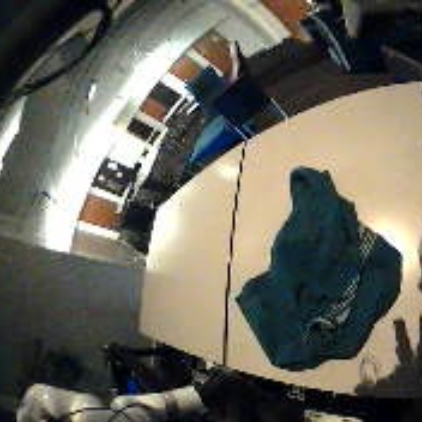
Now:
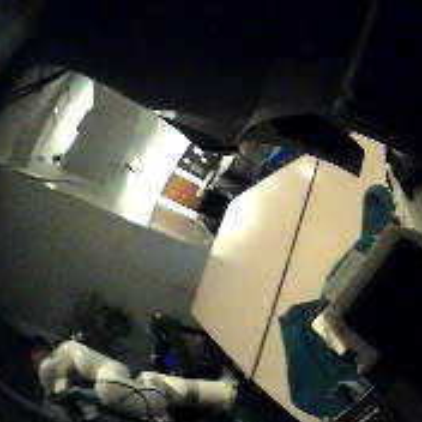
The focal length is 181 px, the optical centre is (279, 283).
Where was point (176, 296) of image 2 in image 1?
[118, 323]
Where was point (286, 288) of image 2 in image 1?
[235, 272]
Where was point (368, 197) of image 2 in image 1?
[293, 179]
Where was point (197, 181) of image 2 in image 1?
[115, 197]
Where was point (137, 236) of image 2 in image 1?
[66, 268]
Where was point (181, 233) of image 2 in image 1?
[106, 256]
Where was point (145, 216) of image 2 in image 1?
[67, 246]
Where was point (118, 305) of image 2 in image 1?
[63, 348]
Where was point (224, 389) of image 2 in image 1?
[198, 393]
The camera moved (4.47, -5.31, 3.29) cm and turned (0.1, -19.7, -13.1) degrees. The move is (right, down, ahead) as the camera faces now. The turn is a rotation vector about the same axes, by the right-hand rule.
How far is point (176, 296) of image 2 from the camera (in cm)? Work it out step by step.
In image 1: (118, 323)
Lens distortion: too large to triangulate
Depth by eye ~ 203.2 cm
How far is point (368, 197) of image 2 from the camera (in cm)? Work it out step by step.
In image 1: (293, 179)
Lens distortion: too large to triangulate
Depth by eye ~ 35.0 cm
